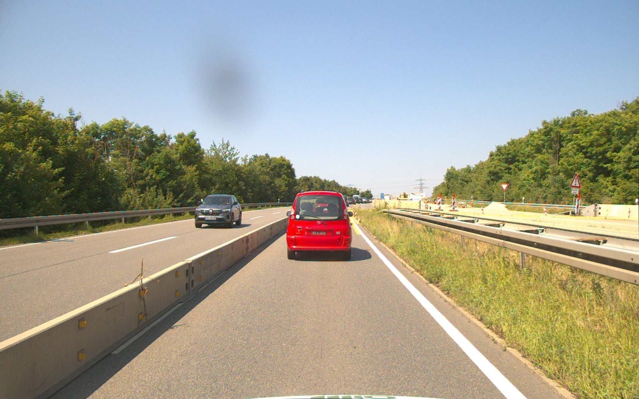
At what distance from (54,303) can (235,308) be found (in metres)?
2.68

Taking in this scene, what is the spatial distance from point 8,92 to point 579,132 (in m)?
59.0

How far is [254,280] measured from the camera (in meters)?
10.1

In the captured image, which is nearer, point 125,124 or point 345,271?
point 345,271

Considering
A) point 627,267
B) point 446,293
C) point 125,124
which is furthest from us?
point 125,124

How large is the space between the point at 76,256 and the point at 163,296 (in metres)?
7.86

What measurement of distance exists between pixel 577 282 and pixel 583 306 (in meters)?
0.47

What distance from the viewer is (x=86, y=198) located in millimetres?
30298

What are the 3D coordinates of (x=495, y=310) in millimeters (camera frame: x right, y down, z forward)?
(2028, 1292, 6374)

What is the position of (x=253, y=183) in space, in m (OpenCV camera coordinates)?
(-10.59, -1.85, 79.59)

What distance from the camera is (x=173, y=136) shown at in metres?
57.0

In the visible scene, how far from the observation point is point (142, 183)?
42.1 meters

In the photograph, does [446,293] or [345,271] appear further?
[345,271]

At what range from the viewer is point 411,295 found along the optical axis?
8.50m

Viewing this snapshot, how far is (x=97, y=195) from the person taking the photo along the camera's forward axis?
3389cm

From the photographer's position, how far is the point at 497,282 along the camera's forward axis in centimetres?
739

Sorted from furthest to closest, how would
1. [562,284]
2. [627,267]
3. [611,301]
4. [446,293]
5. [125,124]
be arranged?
[125,124] > [446,293] > [562,284] > [611,301] > [627,267]

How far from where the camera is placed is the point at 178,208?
119ft

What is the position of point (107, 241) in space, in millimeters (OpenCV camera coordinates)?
(-7386, 1462, 18257)

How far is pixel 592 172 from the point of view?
59.5 metres

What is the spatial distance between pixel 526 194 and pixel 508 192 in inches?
319

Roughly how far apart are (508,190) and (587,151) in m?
11.0

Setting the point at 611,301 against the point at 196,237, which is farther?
the point at 196,237
